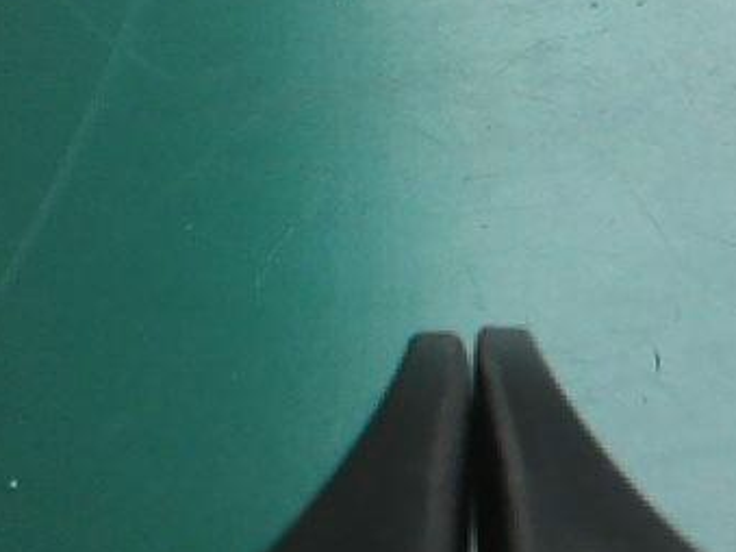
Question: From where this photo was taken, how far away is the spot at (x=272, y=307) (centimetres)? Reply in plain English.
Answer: 32.1cm from the camera.

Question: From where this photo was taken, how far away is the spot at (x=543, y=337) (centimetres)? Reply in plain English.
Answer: 31.8cm from the camera.

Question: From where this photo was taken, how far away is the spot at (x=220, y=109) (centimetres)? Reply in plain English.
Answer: 35.4cm from the camera.

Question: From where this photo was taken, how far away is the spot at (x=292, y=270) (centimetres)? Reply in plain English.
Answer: 32.6cm from the camera.

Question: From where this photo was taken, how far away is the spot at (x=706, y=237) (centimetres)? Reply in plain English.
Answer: 33.6cm from the camera.

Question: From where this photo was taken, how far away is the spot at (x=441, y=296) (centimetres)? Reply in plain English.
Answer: 32.4cm from the camera.

